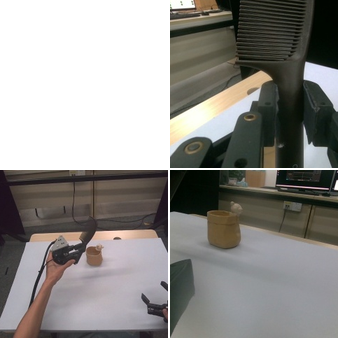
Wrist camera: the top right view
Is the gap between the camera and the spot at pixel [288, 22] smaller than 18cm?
Yep.
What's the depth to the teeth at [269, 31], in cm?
Around 8.7cm.
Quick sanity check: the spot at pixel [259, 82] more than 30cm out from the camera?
Yep.
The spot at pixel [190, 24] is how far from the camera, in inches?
Around 40.9in.
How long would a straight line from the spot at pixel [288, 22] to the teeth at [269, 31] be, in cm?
Around 1.2cm.
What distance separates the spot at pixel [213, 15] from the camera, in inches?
Around 57.6in.
